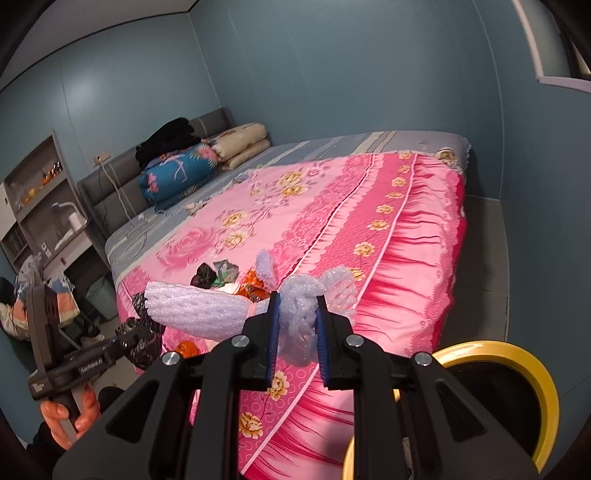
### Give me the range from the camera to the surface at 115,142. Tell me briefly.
The depth is 4.9 feet.

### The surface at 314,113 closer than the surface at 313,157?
no

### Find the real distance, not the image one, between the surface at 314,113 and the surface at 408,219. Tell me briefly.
They're about 5.2 feet apart.

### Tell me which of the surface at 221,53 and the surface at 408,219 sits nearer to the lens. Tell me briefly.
The surface at 408,219, by the look of it.

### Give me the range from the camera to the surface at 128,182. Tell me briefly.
Estimated at 5.3 feet.

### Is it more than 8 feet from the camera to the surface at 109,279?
no

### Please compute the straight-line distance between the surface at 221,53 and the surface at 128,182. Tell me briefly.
Best guess: 5.5 feet.

